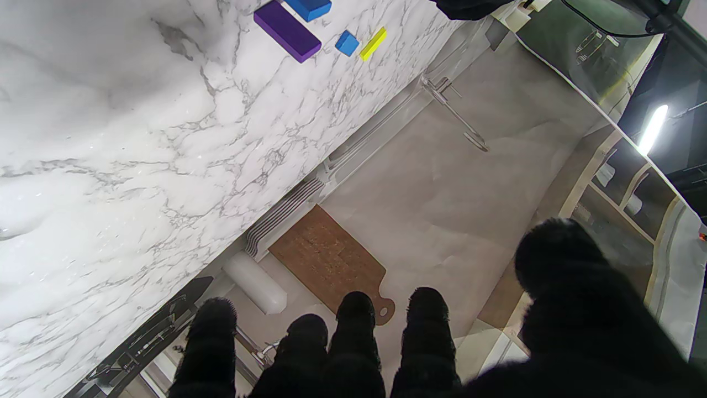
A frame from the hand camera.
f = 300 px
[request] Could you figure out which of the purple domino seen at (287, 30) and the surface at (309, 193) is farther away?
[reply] the surface at (309, 193)
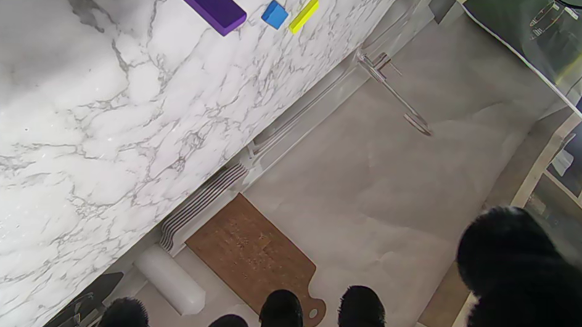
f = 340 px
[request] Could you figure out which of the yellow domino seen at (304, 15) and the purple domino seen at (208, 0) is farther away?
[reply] the yellow domino
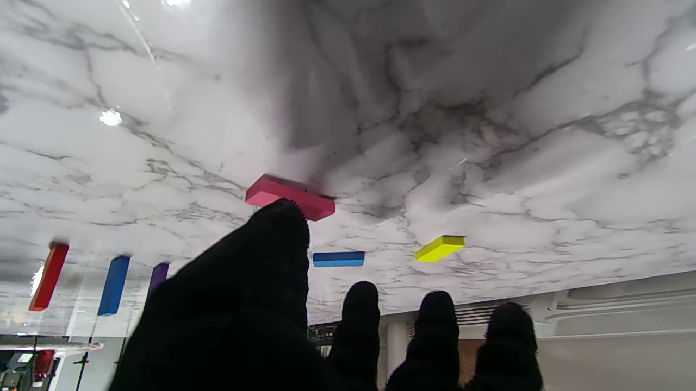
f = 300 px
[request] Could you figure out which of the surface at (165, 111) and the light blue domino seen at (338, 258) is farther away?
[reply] the light blue domino seen at (338, 258)
